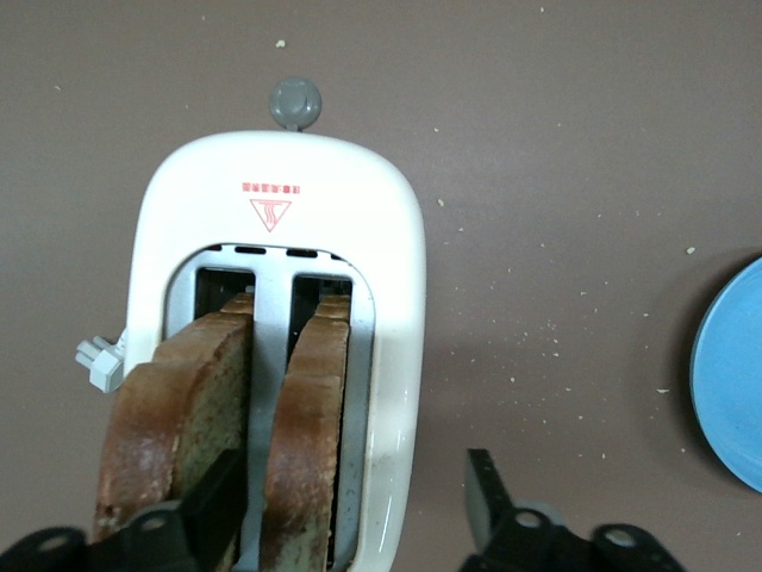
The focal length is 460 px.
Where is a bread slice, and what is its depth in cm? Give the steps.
Position in the image: (303, 459)
Edges: (273, 431), (338, 437)
Size in pixels = √((338 − 273)² + (437 − 431)²) = 65 px
Physical size ≈ 1.8 cm
Depth = focal length × physical size ÷ size in pixels = 460 × 1.8 ÷ 65 = 12.7 cm
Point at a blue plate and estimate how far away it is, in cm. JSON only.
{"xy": [726, 368], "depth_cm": 34.9}
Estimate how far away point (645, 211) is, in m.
0.35
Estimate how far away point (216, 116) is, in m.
0.35
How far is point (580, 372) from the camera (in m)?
0.36
